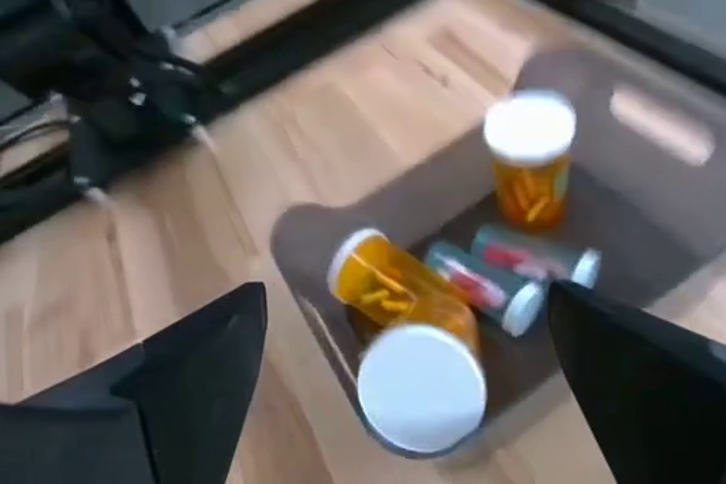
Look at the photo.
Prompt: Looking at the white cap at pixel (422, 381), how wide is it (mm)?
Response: 45 millimeters.

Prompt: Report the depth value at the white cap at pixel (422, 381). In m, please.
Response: 0.164 meters.

